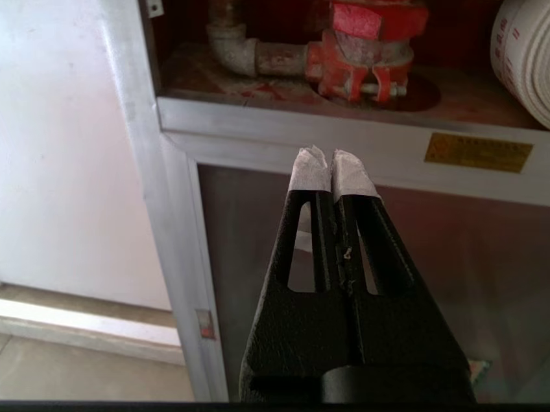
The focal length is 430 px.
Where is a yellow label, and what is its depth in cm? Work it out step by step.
Location: (477, 151)
Edges: (428, 146), (528, 159)
Span in pixels = √((528 − 428)² + (159 − 146)²) = 101 px
Actual span ≈ 9.3 cm
Distance from the camera = focal length × actual span / span in pixels = 430 × 9.3 / 101 = 39.6 cm
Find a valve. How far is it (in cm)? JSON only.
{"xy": [375, 10], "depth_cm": 37.4}
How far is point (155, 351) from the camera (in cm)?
116.3
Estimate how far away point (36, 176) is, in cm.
83.6
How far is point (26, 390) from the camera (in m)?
1.13
